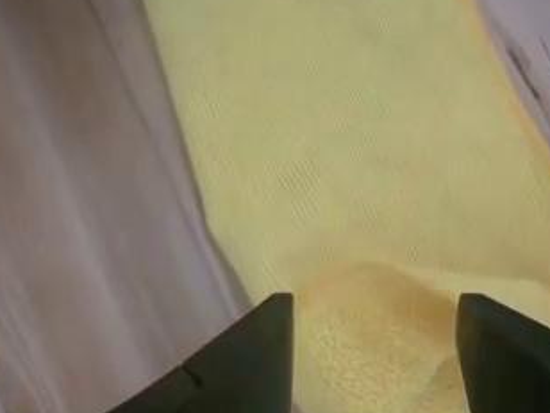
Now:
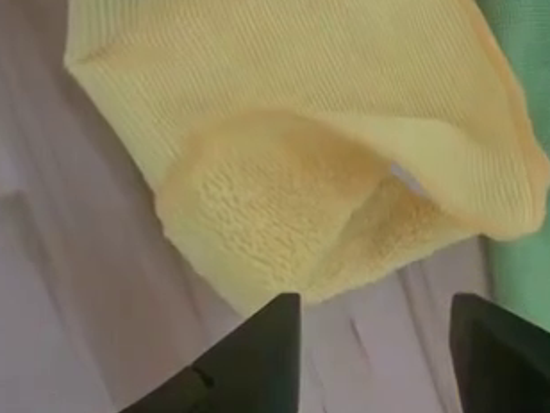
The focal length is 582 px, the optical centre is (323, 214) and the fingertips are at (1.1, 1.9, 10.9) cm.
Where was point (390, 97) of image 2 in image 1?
[482, 259]
